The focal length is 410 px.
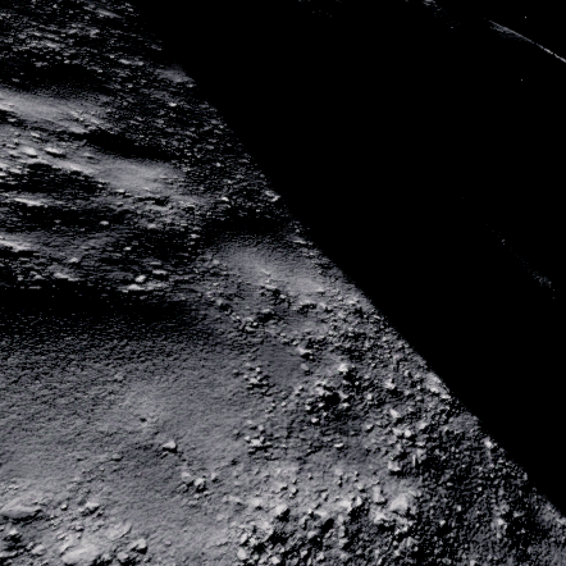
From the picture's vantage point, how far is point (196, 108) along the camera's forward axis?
14.7 feet

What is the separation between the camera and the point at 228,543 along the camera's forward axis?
59.3 inches

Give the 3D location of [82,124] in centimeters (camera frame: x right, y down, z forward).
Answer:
(-154, -120, 358)

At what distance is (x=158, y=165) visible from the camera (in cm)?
358

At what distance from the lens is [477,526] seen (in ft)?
6.49

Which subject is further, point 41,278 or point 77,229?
point 77,229

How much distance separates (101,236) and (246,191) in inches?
60.6

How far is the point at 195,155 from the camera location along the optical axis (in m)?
3.93

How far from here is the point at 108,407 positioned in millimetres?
1778

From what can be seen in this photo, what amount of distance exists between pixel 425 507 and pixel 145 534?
137 cm

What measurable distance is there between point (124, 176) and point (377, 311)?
2.14 meters

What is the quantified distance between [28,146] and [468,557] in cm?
364

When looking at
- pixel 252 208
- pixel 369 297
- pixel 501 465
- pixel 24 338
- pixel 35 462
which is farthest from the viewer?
pixel 252 208

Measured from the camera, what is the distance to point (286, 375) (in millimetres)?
2303

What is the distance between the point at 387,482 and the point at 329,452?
0.35 meters

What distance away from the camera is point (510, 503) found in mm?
2188

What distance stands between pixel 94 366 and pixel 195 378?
17.5 inches

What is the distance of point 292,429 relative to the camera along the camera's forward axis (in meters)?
2.03

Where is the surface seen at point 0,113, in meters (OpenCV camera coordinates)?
(-1.92, -1.14, 3.22)

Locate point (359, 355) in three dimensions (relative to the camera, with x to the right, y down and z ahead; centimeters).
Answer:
(53, 50, 270)

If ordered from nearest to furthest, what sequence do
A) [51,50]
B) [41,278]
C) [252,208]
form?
1. [41,278]
2. [252,208]
3. [51,50]

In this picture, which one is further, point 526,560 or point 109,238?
point 109,238

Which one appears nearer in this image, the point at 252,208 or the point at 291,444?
the point at 291,444
